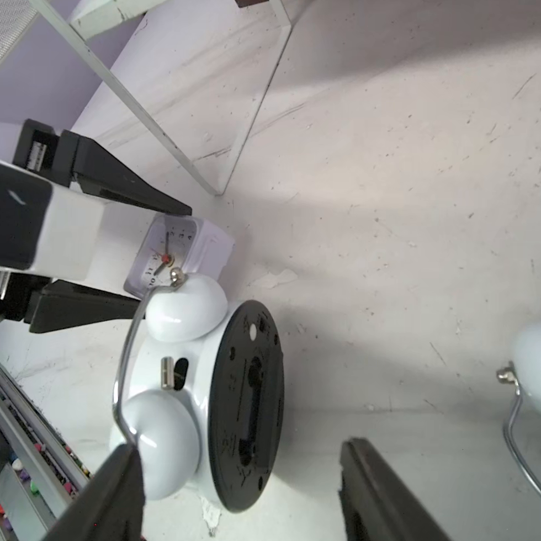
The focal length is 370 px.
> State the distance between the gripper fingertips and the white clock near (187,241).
0.164 m
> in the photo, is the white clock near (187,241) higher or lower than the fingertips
higher
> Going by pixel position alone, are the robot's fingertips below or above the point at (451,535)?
above
